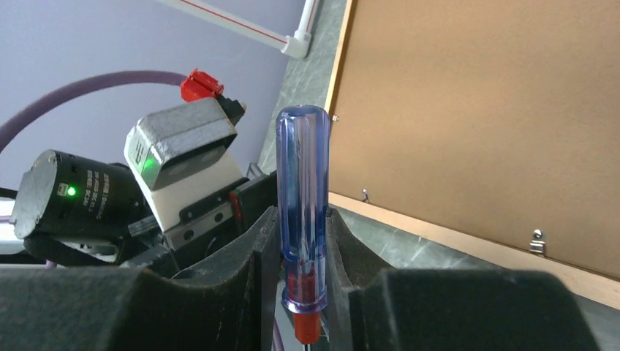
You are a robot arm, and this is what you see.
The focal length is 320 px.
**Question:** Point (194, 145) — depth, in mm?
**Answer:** about 152 millimetres

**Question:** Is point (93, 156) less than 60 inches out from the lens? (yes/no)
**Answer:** yes

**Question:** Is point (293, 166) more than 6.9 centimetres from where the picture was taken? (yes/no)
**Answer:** yes

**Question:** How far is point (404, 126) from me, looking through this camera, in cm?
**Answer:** about 35.8 centimetres

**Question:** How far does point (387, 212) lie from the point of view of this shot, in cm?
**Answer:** about 33.8 centimetres

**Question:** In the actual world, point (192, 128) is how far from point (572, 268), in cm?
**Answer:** about 23.3 centimetres

